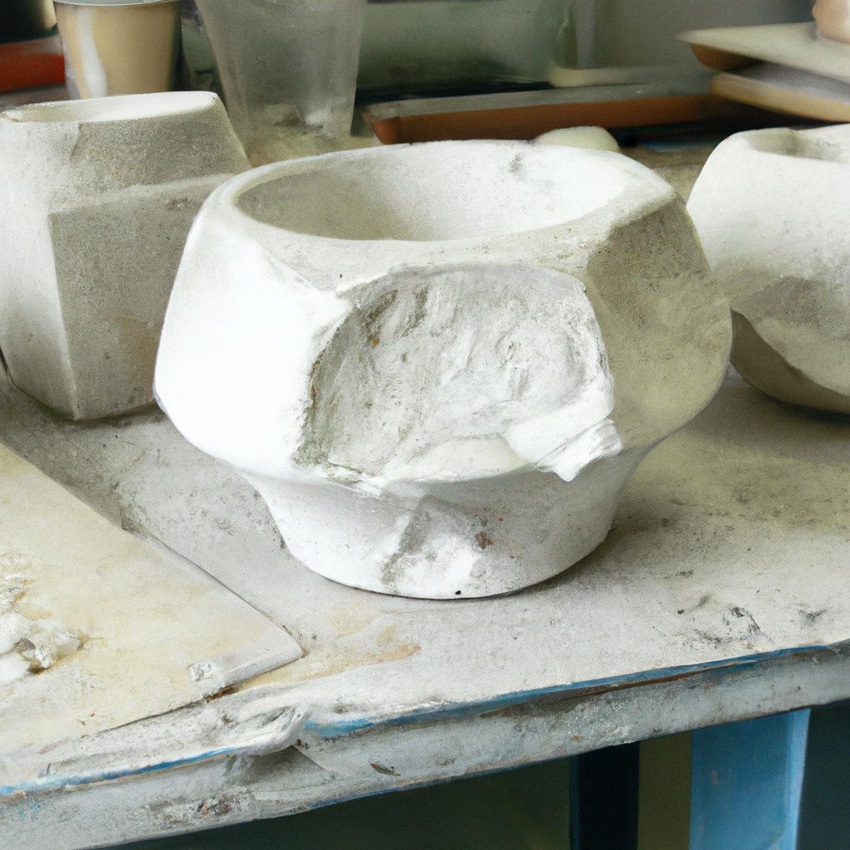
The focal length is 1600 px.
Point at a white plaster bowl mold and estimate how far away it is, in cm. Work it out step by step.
Location: (440, 354)
Endpoints: (155, 380), (730, 329)
Size in pixels = √((730 − 155)² + (380 − 329)²) = 577 px
Real size ≈ 22.0 cm
Depth = focal length × real size / size in pixels = 1600 × 22.0 / 577 = 61.0 cm
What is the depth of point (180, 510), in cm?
73.9
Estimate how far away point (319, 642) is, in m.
0.64
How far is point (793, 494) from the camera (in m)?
0.74
